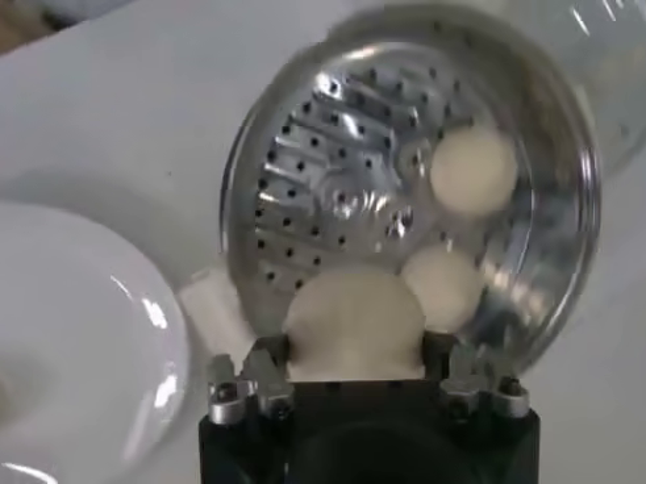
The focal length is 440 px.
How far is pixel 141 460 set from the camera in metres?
0.509

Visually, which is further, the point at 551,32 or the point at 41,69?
the point at 551,32

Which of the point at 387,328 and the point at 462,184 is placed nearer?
the point at 387,328

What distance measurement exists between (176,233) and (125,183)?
0.237ft

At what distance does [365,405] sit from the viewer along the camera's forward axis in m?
0.151

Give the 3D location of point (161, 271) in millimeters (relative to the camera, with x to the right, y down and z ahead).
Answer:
(-177, 33, 483)

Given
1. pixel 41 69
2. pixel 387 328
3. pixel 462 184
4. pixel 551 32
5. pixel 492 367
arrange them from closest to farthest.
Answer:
pixel 492 367, pixel 387 328, pixel 462 184, pixel 41 69, pixel 551 32

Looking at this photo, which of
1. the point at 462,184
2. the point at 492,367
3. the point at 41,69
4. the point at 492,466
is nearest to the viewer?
the point at 492,466

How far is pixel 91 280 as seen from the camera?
1.519ft

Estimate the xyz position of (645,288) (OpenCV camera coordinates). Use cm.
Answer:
(51.0, 7.4, 65.3)

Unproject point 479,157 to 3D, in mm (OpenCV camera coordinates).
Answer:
(125, -68, 342)

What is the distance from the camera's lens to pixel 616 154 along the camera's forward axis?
598 millimetres

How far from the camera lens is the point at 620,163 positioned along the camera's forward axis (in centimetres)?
60.3

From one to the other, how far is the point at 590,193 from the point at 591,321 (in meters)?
0.382

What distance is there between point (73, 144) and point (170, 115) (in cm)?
9.9

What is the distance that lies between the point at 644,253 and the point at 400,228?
0.513 m

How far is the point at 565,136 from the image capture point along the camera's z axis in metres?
0.334

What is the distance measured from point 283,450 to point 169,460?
0.465 meters

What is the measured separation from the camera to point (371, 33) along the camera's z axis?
0.307 meters

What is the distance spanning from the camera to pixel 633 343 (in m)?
0.649

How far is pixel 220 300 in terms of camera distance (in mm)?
304

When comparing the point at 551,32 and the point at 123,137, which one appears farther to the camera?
the point at 551,32

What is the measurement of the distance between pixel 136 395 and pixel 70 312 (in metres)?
0.116
